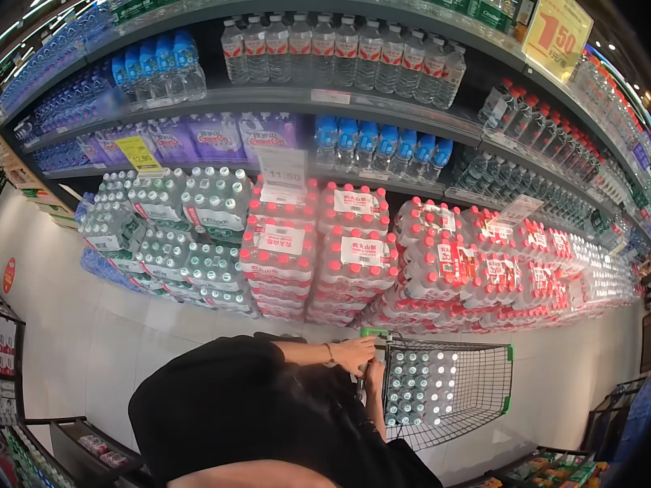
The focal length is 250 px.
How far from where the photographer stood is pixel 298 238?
0.770m

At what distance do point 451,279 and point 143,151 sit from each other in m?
1.116

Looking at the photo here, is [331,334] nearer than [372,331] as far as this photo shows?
No

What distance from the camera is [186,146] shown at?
0.755m

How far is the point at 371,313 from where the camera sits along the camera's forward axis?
3.694 feet

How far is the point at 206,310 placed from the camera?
4.743 feet

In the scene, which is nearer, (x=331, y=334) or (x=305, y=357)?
(x=305, y=357)

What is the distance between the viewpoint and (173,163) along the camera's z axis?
0.833 meters

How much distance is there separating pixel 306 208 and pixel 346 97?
38.9cm

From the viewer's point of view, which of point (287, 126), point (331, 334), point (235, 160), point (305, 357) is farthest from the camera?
point (331, 334)

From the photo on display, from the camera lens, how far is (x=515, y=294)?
2.448ft

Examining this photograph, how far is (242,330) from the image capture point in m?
1.466

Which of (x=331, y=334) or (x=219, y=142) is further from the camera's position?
(x=331, y=334)

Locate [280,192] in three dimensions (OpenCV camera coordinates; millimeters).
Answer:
(-146, -170, 804)

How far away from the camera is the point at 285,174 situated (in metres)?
0.739

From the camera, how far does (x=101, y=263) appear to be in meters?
1.046

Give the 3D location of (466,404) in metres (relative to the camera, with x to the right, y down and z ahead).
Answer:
(0.781, 0.852, 0.977)

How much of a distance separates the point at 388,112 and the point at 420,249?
0.440 meters

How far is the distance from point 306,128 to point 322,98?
0.224m

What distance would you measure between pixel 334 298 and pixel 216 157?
72.6 cm

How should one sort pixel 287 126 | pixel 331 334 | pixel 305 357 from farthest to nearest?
pixel 331 334 > pixel 287 126 > pixel 305 357

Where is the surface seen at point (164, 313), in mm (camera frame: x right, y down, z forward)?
(-1092, 477, 1409)

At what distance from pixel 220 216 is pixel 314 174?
0.362m
